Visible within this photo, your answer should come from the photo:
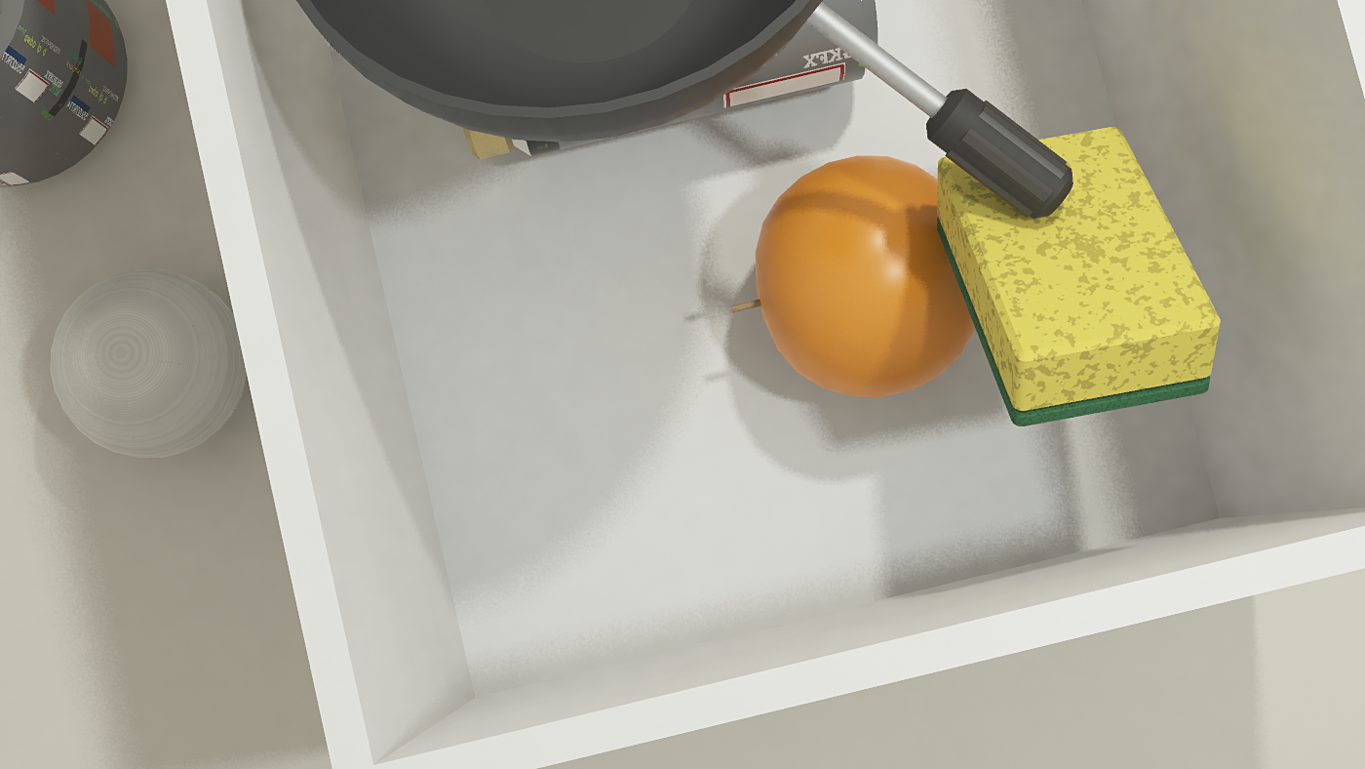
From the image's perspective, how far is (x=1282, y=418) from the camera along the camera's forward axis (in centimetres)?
57.5

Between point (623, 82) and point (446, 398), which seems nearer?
point (623, 82)

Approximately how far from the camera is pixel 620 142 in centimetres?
68.0

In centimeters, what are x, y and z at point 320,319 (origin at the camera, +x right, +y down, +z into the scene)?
(-10.4, -1.9, 52.0)

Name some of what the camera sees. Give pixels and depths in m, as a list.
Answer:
- screwdriver (964, 127): 0.536 m
- sponge (1079, 288): 0.531 m

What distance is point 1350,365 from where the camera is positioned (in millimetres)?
510

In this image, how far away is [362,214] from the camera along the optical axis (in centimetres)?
66.5

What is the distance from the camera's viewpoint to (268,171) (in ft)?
1.619

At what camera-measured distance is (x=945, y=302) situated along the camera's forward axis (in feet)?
1.964

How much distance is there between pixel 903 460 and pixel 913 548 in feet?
0.107

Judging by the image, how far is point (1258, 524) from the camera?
56.6 centimetres

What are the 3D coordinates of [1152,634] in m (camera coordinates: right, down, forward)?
(0.172, 0.092, 0.665)

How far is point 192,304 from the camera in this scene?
0.623 m

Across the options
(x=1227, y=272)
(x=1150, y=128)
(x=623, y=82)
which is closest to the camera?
(x=623, y=82)

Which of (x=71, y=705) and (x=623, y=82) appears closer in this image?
(x=623, y=82)

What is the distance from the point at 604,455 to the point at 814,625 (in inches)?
4.46

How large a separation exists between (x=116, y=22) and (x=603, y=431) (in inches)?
9.35

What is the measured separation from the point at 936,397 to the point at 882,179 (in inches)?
4.02
